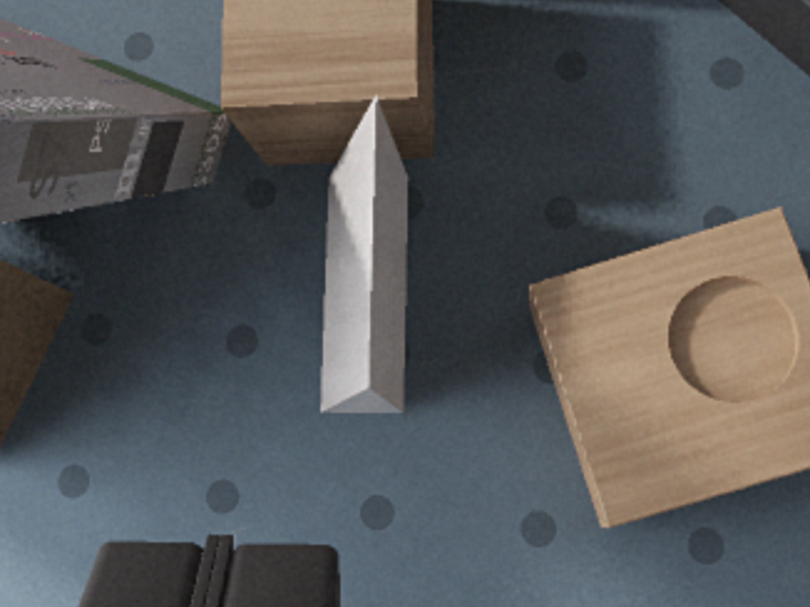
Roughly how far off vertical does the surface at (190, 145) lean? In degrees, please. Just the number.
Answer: 0
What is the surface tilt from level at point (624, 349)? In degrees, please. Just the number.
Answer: 0
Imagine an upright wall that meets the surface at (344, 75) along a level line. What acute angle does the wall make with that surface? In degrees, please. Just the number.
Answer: 90
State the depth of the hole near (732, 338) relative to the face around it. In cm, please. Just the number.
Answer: 0.4
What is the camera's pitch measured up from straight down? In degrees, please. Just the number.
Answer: 12
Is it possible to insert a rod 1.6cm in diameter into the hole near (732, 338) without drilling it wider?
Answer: Yes
